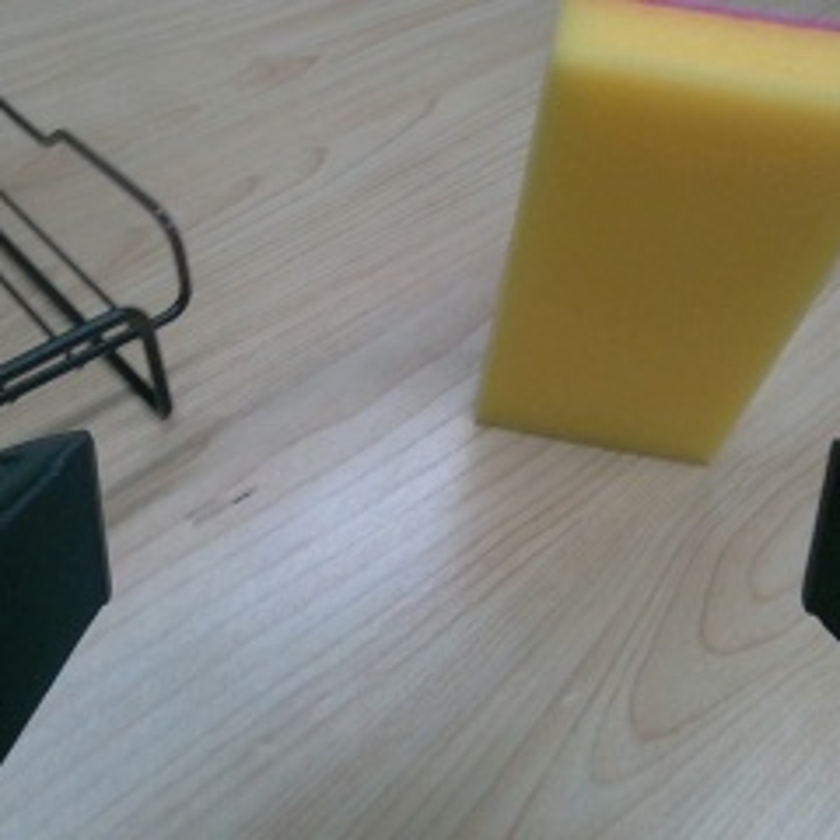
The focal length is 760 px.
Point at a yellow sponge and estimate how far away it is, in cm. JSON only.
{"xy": [729, 124], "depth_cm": 14.3}
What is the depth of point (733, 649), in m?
0.18
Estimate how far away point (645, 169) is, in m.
0.15
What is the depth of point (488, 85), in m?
0.35
